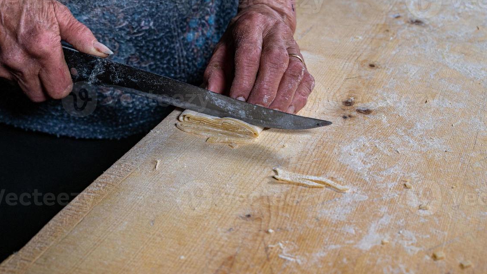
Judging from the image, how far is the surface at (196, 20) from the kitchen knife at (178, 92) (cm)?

21.0

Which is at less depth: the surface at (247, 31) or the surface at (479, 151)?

surface at (479, 151)

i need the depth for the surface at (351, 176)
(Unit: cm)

55.4

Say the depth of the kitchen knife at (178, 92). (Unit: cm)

61.4

